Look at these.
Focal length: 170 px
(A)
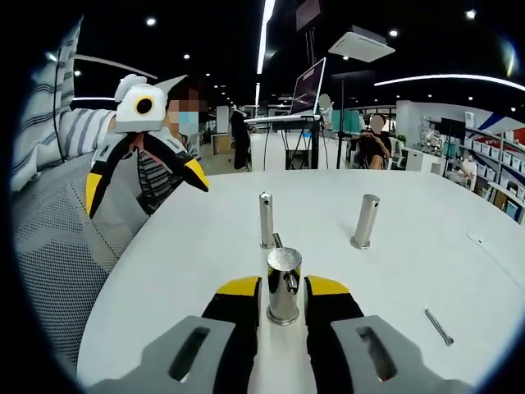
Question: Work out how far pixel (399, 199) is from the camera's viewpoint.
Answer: 324 mm from the camera.

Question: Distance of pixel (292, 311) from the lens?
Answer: Depth: 107 mm.

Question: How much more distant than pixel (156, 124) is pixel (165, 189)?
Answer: Looks like 443 mm.

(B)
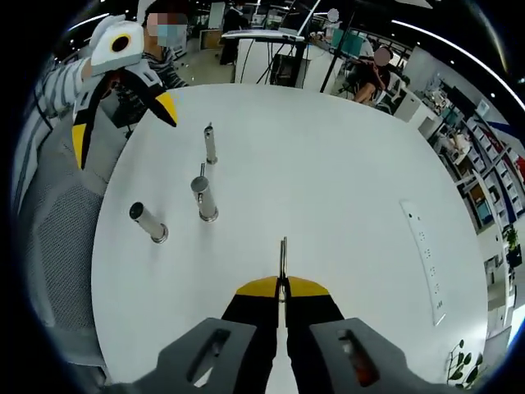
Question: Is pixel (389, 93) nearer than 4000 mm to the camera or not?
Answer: Yes

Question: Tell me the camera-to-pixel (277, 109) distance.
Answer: That's 381 mm.

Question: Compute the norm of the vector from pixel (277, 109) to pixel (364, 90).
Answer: Somewhere around 1761 mm.

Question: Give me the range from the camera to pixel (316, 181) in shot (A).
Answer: The camera is 431 mm from pixel (316, 181) in shot (A).

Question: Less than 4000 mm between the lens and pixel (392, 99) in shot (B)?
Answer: Yes

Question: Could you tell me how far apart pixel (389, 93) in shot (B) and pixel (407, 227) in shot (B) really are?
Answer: Around 3247 mm.

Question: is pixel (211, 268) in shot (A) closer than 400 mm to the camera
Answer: Yes

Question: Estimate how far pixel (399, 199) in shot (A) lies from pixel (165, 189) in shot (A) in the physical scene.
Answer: Close to 803 mm.

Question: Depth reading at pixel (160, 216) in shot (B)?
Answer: I'd say 197 mm.

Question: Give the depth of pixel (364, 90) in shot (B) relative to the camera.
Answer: Its depth is about 1441 mm.

